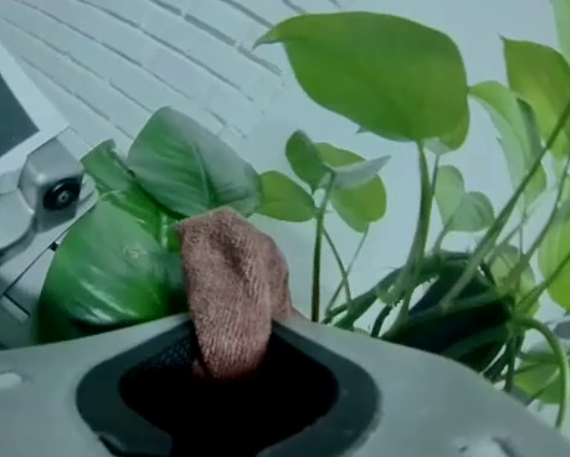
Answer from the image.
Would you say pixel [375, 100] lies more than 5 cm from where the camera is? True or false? True
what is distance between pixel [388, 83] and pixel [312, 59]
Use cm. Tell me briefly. The distance from pixel [388, 83] to pixel [312, 59] is 4.2 cm.
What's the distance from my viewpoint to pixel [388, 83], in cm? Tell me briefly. From the lens, pixel [388, 83] is about 10.0 cm away.
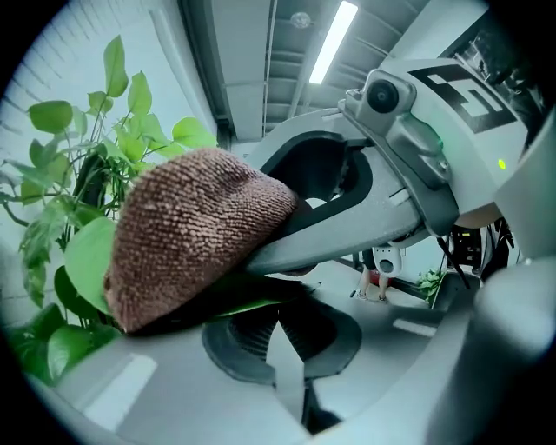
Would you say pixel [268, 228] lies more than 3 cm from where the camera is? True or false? True
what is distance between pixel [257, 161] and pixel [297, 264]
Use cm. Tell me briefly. The distance from pixel [257, 161] to pixel [297, 264] is 8.2 cm.
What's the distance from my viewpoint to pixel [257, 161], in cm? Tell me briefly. From the lens, pixel [257, 161] is about 9.9 cm away.
